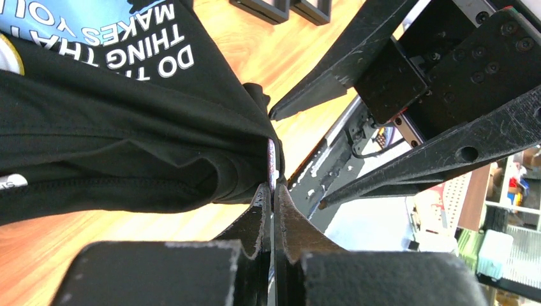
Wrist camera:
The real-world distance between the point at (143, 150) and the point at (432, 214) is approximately 0.78 metres.
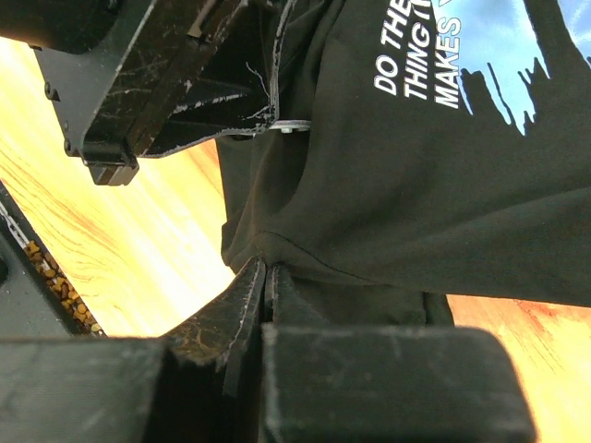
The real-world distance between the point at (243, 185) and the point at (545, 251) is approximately 0.15 metres.
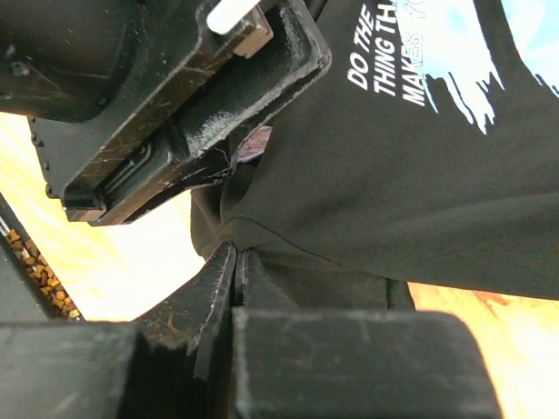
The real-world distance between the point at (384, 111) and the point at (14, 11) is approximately 0.18 metres.
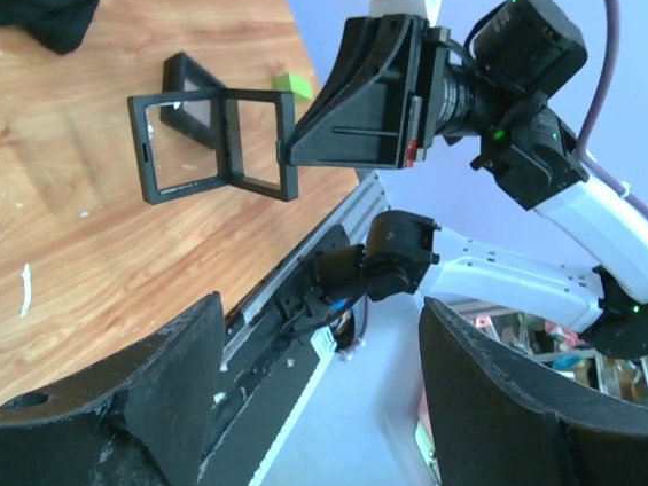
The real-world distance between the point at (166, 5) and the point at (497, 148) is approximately 0.35 metres.
